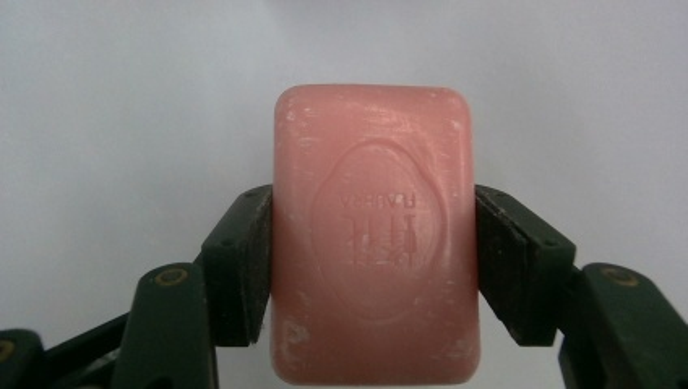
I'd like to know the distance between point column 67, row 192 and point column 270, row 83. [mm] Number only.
93

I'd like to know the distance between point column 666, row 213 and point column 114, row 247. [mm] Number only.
249

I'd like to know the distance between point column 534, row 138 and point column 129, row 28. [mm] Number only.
186

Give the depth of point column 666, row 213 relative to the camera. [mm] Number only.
168

